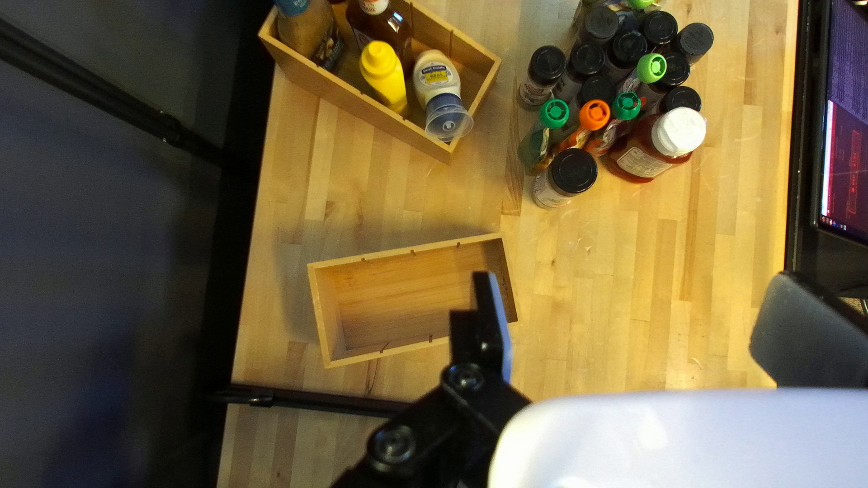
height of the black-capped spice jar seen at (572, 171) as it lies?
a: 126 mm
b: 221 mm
a: 126 mm
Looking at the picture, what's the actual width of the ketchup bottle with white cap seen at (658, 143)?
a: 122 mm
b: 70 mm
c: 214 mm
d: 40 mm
b: 70 mm
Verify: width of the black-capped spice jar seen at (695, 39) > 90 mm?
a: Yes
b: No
b: No
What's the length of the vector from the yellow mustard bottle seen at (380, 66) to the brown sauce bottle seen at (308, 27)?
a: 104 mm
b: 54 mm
a: 104 mm
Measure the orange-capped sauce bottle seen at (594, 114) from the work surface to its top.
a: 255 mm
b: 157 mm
b: 157 mm
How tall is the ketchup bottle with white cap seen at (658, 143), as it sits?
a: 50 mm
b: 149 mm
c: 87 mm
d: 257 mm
b: 149 mm
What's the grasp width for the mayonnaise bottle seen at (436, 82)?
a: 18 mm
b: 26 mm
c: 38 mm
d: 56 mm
d: 56 mm
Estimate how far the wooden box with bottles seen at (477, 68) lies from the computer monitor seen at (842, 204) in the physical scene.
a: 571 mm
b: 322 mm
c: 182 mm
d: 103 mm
a: 571 mm
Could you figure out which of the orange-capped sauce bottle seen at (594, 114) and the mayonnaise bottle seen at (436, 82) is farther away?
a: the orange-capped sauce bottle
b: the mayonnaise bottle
b: the mayonnaise bottle
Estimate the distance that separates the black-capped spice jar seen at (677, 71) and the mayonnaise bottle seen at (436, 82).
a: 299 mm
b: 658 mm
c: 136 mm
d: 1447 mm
a: 299 mm
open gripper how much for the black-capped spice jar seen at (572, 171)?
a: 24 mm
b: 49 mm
b: 49 mm
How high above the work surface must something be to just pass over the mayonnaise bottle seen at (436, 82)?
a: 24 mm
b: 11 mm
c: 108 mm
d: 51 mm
c: 108 mm
